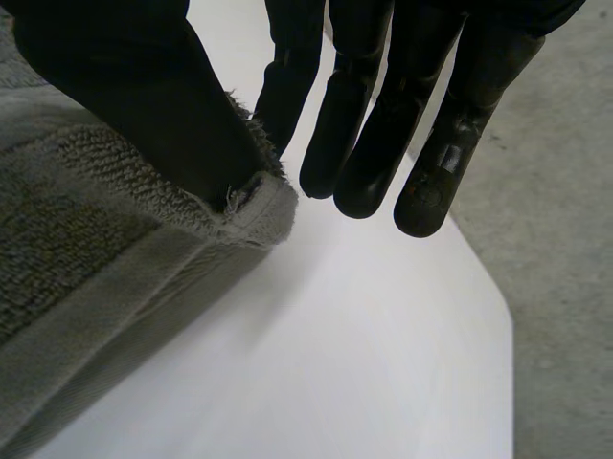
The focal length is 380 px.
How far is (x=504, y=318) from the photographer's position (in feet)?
1.719

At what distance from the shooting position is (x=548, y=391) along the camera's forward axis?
595 mm

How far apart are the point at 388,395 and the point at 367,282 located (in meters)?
0.083

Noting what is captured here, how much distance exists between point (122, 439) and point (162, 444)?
0.015 meters

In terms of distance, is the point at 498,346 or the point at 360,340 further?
the point at 498,346

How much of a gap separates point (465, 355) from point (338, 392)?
0.208 m

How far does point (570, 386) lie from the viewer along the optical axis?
577 mm

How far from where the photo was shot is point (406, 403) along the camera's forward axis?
26.1cm

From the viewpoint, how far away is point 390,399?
0.249 meters

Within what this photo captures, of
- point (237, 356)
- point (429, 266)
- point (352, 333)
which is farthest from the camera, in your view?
point (429, 266)

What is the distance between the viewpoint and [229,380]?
173mm

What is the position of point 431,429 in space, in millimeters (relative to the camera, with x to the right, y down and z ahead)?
(92, 146, 268)

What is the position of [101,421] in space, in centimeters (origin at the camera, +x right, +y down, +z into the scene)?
(-7.1, 6.9, 13.2)

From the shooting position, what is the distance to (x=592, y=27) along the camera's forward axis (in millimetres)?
421

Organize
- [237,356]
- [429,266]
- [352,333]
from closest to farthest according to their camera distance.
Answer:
[237,356] < [352,333] < [429,266]

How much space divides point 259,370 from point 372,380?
0.301ft

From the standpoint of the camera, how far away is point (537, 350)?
57.9 centimetres

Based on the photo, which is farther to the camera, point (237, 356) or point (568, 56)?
point (568, 56)

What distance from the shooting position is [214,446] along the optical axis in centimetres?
15.5

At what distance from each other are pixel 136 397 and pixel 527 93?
1.739 ft

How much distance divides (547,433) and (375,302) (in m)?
0.558

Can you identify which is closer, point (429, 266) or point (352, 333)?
point (352, 333)

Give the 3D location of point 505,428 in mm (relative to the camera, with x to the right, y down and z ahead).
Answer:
(197, 197, 363)
